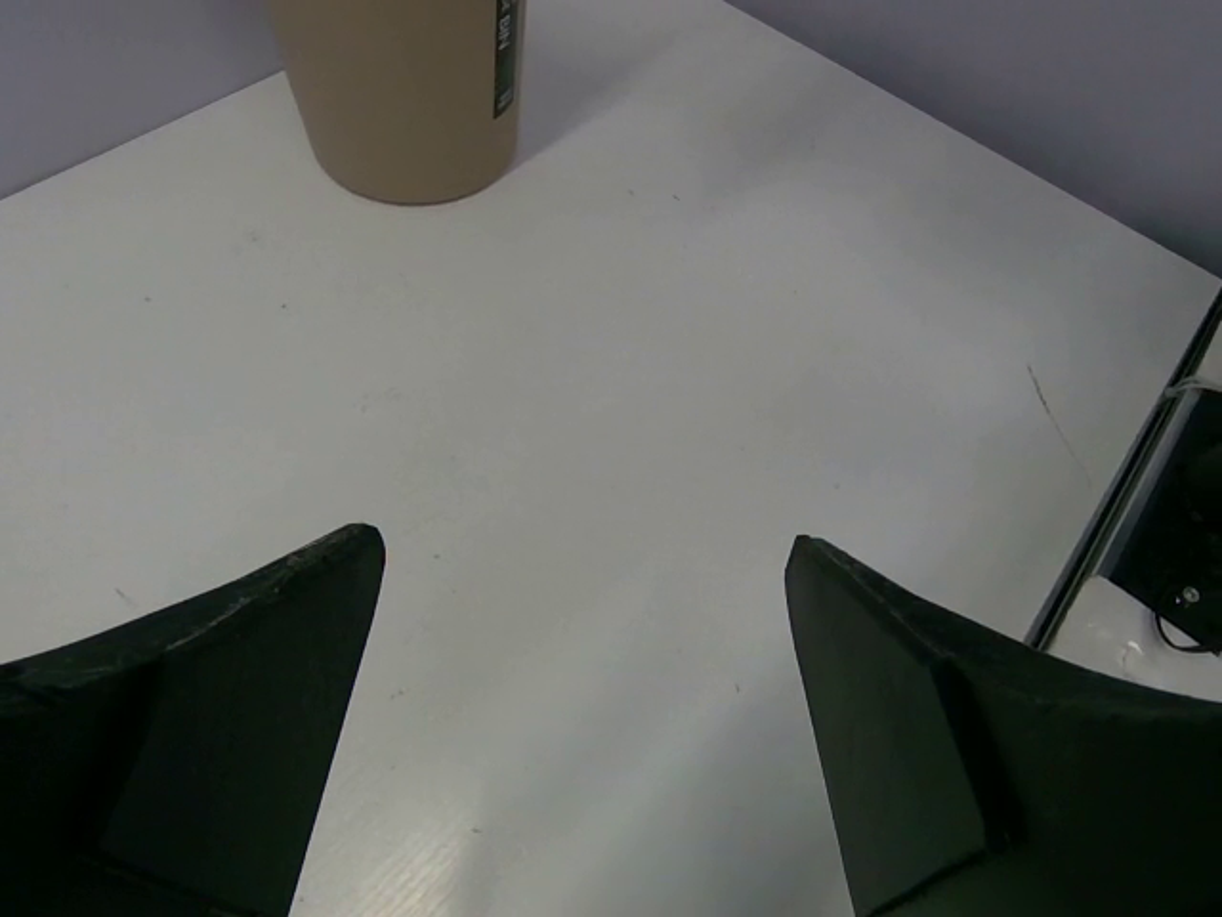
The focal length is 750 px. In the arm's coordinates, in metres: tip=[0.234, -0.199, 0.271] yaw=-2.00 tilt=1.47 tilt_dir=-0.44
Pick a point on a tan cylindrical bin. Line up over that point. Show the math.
Tan cylindrical bin: pixel (405, 85)
Going straight down, the gripper lands at: (546, 789)
Error right in the image ≈ -0.111 m
Error up in the image ≈ 0.378 m
Image right, in the arm's axes = (cos(yaw), sin(yaw)) = (cos(-2.00), sin(-2.00)) = (-0.416, -0.909)
Image up, in the arm's axes = (-sin(yaw), cos(yaw)) = (0.909, -0.416)
Move = error right * image right + error up * image up = -0.111 * (-0.416, -0.909) + 0.378 * (0.909, -0.416) = (0.390, -0.056) m
New position = tip + move = (0.234, -0.199) + (0.390, -0.056) = (0.624, -0.255) m
Distance to move = sqrt(0.390^2 + (-0.056)^2) = 0.394 m
Lined up before the move (within 0.02 m)? 0.394 >= 0.02, so no
